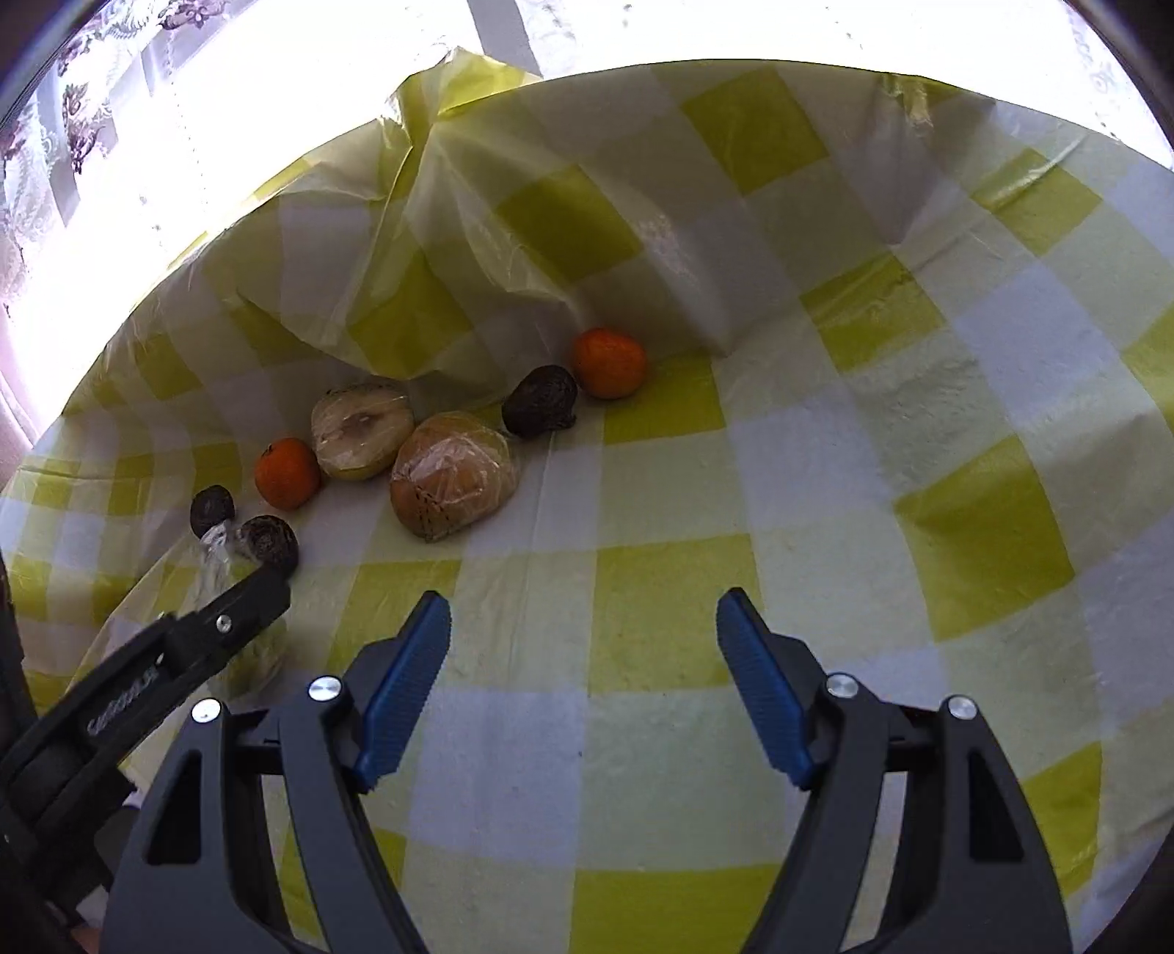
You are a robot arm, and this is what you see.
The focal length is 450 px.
Input: If this image were projected onto a thin translucent screen, which side of the orange at (x=610, y=362) would the pear seem to be on, left or right, to someone standing behind the screen?
Output: Right
Input: If a robot that mixes up left and right were told to grab the one on the right in this view, which of the orange at (x=610, y=362) or the pear would it grab?
Output: The pear
